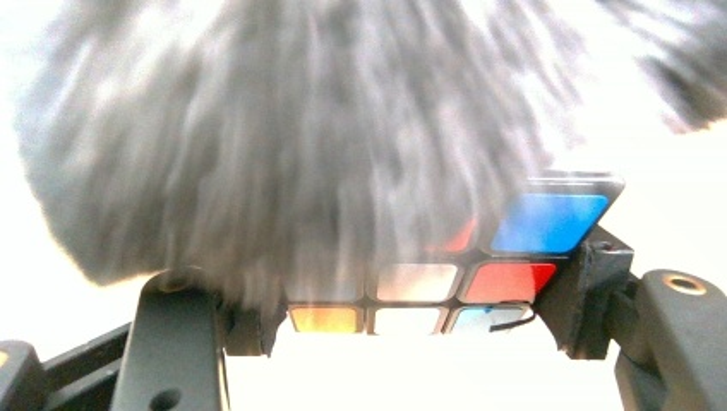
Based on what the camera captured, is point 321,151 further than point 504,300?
No

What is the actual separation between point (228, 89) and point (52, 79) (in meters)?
0.030

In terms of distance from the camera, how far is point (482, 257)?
0.254 ft

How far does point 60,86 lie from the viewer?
0.062m

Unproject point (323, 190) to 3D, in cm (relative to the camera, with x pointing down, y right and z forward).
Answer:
(-0.3, -0.7, 6.8)

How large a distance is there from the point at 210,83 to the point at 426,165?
0.127ft

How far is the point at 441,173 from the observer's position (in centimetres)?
6.5

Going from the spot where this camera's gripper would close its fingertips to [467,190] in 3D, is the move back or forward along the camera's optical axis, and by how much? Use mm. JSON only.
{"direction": "back", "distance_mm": 47}

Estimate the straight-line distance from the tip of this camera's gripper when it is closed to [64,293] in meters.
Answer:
0.179

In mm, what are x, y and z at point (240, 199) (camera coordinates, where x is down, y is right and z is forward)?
(-1, -22, 68)

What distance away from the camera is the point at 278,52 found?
0.061 metres

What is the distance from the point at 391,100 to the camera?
0.207 feet

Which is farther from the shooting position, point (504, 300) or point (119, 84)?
point (504, 300)

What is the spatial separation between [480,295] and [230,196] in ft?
0.193

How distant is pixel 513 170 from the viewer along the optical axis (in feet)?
0.217

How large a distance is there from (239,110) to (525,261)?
0.064 meters

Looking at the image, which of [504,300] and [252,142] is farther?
[504,300]

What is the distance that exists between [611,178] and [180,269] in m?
0.083

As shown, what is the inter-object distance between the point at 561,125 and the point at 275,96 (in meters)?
0.050

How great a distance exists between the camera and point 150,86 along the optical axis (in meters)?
0.062

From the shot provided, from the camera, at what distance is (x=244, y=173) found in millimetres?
66

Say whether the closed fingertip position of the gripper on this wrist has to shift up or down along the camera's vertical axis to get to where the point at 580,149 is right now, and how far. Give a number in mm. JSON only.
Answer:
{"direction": "up", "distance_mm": 17}

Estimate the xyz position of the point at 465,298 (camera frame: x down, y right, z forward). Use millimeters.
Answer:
(22, 24, 86)

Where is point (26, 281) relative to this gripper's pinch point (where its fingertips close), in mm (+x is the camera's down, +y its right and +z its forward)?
(31, -181, 74)

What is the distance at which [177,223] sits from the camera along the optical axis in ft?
0.228
